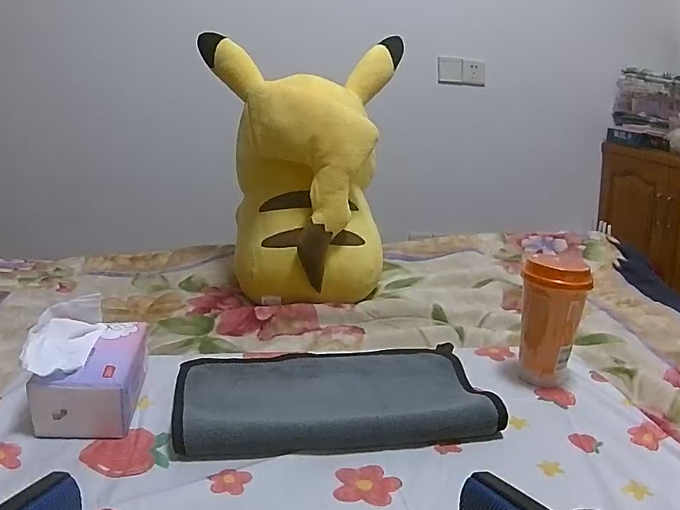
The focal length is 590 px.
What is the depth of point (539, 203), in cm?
186.2
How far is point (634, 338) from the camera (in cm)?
74.7
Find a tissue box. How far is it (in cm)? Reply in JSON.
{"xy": [86, 402], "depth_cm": 48.3}
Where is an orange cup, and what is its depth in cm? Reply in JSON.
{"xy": [556, 288], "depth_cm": 53.9}
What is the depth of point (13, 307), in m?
0.830
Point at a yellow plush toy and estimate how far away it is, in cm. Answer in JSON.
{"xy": [306, 131], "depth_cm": 76.8}
